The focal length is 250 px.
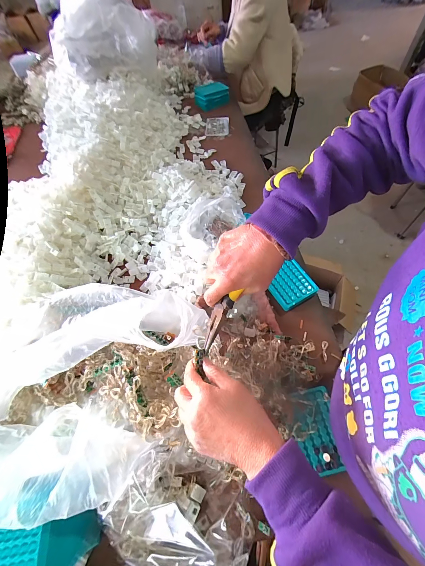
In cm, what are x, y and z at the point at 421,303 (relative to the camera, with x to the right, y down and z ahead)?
(17.0, 1.6, 19.7)

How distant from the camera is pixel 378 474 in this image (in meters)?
0.22

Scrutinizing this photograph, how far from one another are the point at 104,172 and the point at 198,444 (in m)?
0.82

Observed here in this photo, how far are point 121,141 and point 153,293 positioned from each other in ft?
1.91

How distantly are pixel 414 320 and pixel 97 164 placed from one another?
2.996ft

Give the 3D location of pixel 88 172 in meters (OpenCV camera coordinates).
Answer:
(-0.378, -0.340, 0.778)

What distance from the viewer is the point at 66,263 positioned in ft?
2.22

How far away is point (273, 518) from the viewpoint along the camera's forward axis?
0.22 metres

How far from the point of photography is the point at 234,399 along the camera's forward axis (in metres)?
0.27

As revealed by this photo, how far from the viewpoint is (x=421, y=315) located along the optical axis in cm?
19.5

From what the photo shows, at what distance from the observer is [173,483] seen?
0.45 meters

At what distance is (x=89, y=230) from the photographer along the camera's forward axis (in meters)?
0.74

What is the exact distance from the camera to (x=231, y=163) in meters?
0.89

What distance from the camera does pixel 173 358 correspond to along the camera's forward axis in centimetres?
47.3

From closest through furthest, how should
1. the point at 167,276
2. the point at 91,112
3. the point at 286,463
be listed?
the point at 286,463, the point at 167,276, the point at 91,112

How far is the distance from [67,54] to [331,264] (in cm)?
150.5

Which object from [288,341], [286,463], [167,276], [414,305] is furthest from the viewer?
[167,276]

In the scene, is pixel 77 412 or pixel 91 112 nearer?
pixel 77 412

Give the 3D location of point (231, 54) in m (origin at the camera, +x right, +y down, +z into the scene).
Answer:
(0.089, -1.086, 1.160)

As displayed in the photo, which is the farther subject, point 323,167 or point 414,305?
point 323,167

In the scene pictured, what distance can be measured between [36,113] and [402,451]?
161.3cm

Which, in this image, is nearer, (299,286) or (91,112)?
(299,286)

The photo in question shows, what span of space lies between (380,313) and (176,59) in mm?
1408
